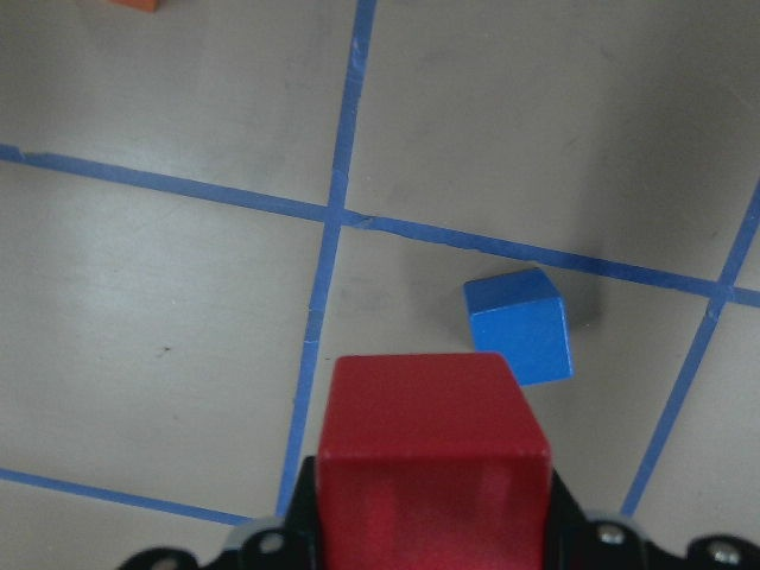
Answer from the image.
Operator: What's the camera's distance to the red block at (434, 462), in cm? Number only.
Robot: 11.7
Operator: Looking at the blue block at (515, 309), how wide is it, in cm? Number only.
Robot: 4.9
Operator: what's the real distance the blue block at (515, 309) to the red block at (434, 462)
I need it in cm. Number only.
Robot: 18.4
